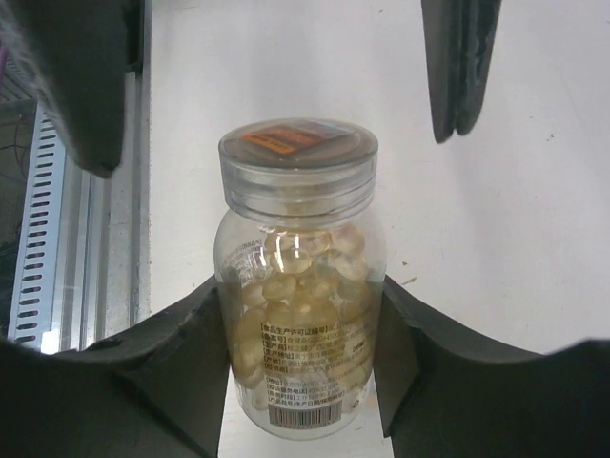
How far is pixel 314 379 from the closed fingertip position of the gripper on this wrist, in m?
0.052

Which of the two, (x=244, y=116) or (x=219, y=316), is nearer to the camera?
(x=219, y=316)

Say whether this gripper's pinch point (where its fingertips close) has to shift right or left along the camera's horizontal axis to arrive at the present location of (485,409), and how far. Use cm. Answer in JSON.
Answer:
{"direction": "right", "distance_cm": 2.9}

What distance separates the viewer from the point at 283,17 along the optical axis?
17.10 inches

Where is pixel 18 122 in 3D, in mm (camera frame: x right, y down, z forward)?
(-319, -121, 406)

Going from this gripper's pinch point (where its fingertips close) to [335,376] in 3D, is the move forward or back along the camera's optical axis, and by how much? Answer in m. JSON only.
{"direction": "back", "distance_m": 0.045}

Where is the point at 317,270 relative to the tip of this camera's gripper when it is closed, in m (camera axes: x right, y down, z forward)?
(0.004, -0.009, -0.067)

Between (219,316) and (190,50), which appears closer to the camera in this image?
(219,316)

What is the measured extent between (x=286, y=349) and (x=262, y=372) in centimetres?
1.5

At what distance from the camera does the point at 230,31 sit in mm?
430

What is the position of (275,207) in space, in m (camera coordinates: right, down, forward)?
(-0.006, -0.005, 0.073)

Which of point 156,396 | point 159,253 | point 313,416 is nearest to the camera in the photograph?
point 156,396

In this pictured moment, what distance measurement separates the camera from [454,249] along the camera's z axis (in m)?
0.336

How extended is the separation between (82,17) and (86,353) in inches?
3.21

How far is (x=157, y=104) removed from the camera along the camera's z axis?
1.312 ft

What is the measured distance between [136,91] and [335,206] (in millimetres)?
421

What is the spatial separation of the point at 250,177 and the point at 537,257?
0.340 m

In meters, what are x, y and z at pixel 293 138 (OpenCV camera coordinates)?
(-0.003, -0.022, 0.087)

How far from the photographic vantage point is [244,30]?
430 mm

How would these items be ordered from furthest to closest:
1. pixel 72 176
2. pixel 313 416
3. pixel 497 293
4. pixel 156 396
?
1. pixel 72 176
2. pixel 497 293
3. pixel 313 416
4. pixel 156 396

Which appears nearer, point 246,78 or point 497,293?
point 497,293

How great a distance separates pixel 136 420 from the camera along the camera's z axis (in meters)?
0.063

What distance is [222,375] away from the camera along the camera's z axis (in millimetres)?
120

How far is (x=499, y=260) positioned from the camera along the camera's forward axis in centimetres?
33.2

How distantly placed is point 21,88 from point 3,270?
22.1cm

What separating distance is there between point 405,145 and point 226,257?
1.050 ft

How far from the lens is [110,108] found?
0.330ft
